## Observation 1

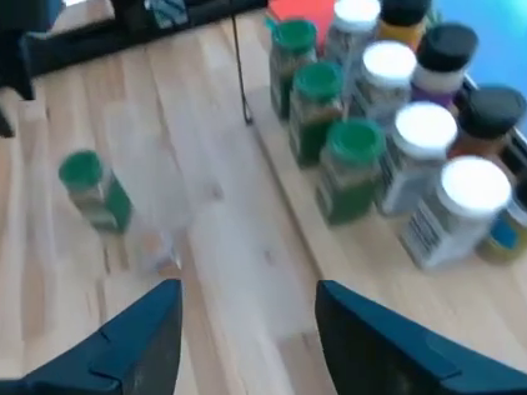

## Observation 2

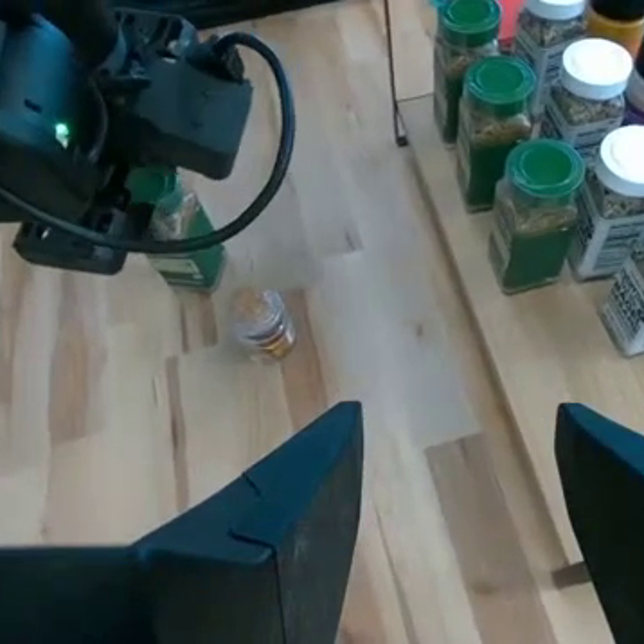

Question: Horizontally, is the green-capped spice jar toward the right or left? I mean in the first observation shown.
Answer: left

